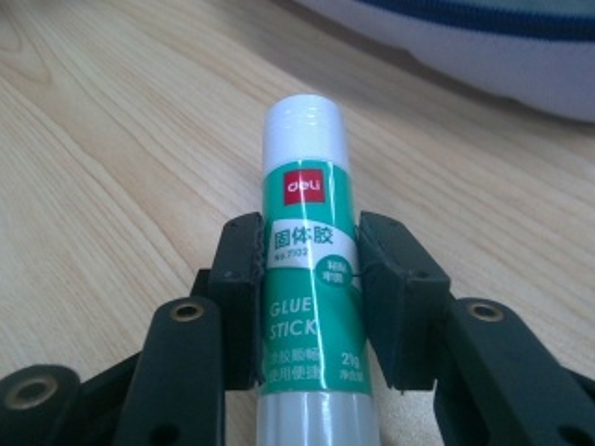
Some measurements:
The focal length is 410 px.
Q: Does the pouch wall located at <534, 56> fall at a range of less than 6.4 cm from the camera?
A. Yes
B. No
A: B.
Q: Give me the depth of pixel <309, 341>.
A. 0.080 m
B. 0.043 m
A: A.
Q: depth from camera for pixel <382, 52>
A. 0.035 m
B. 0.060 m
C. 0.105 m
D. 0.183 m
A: D.
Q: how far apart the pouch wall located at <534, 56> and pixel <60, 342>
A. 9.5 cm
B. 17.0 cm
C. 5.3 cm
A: B.
